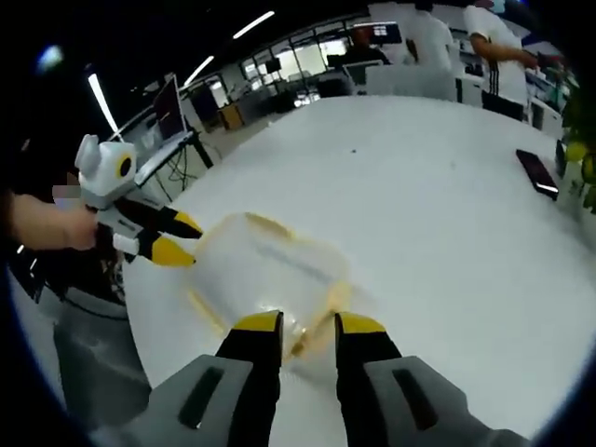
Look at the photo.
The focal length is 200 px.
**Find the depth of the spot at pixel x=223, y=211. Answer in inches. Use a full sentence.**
In this image, the depth of the spot at pixel x=223, y=211 is roughly 15.3 in.

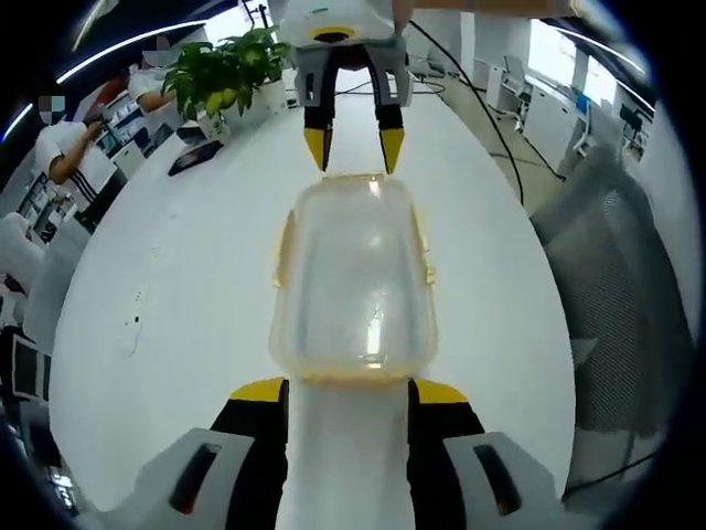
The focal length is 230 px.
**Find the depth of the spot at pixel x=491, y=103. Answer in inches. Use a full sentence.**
In this image, the depth of the spot at pixel x=491, y=103 is roughly 97.3 in.

